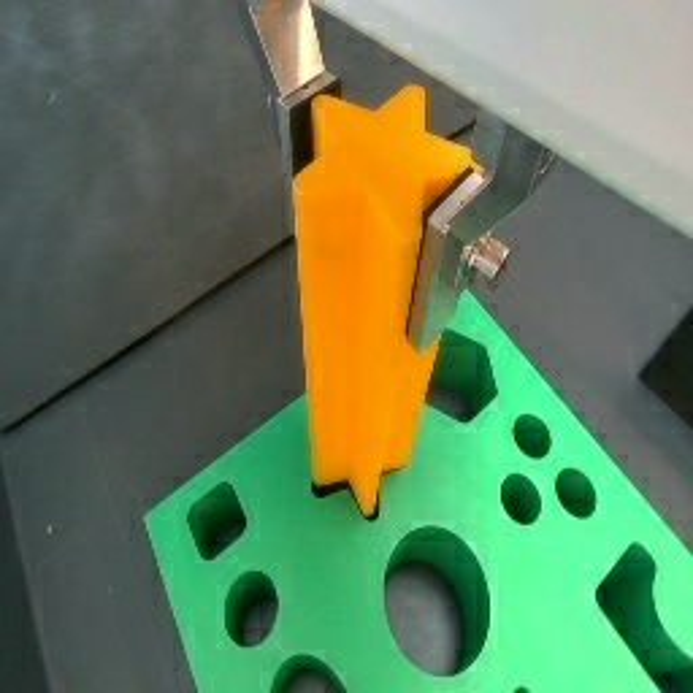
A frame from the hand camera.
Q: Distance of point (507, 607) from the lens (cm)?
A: Point (507, 607) sits about 20.6 cm away.
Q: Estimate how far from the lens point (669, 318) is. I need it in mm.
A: The depth is 349 mm.
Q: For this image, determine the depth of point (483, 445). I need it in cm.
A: Somewhere near 24.4 cm.
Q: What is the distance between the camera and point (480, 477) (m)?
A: The depth is 0.236 m.
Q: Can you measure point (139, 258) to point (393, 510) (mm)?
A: Around 242 mm, point to point.
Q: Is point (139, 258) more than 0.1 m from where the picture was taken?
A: Yes.
